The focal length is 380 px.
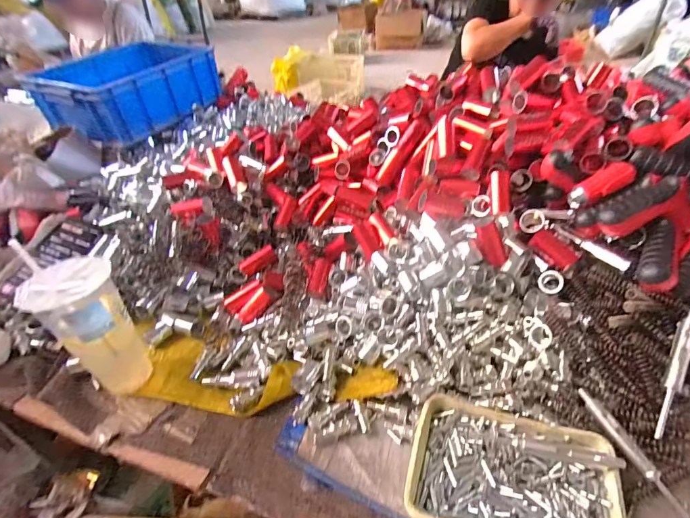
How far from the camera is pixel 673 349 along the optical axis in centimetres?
41.8

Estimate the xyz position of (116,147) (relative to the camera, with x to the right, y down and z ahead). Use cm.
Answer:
(-55.2, -27.3, 98.1)

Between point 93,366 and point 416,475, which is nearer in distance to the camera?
point 416,475

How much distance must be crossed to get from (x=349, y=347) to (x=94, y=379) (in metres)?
0.341

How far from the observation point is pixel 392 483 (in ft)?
1.361

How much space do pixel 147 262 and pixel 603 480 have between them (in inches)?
26.39

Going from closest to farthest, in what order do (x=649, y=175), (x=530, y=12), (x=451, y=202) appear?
(x=649, y=175) → (x=451, y=202) → (x=530, y=12)

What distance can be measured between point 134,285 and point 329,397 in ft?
1.186

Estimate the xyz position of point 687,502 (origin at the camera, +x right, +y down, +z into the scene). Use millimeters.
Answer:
(359, 255, 374)

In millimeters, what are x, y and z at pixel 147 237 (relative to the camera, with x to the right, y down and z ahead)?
(-330, -37, 674)

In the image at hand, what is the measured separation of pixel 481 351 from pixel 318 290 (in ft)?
0.799

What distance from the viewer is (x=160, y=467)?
455 millimetres

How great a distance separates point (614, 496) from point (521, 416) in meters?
0.106

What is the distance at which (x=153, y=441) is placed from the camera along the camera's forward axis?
478 millimetres

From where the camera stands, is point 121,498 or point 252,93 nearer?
point 121,498

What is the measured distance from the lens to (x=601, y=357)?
44.3 cm

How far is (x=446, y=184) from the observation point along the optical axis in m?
0.611

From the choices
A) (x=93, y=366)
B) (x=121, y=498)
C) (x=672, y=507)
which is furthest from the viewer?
(x=121, y=498)

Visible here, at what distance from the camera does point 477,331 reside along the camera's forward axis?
50.6 centimetres

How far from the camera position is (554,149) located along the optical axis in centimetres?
51.1

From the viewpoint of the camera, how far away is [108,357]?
510 millimetres

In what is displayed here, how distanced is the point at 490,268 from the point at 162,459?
47.5cm

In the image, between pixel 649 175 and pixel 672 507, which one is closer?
pixel 672 507
